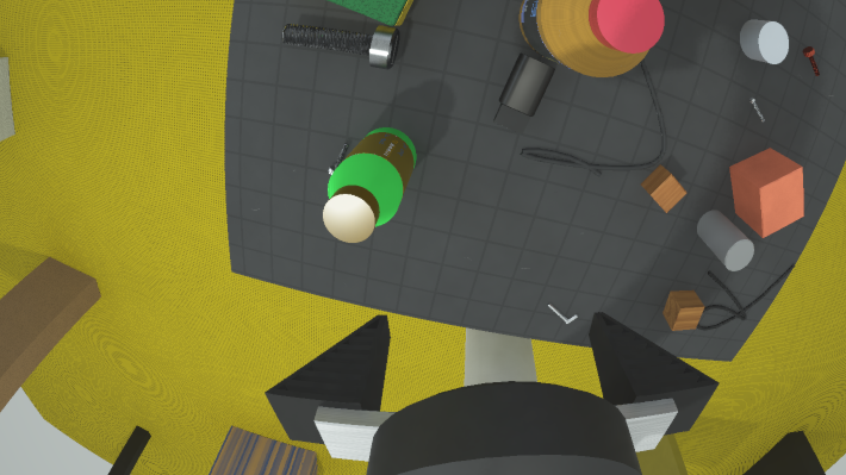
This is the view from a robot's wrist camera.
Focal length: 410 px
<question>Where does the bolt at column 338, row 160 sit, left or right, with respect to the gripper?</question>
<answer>left</answer>
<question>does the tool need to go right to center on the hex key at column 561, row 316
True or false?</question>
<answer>true</answer>
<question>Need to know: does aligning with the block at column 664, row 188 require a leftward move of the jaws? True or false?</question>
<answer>false</answer>
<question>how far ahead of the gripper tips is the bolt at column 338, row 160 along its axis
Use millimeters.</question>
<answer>188 millimeters</answer>
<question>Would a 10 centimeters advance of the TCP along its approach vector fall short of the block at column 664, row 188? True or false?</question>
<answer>true</answer>
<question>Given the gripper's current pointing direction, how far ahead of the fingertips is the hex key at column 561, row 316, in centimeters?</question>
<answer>18.4 centimeters</answer>
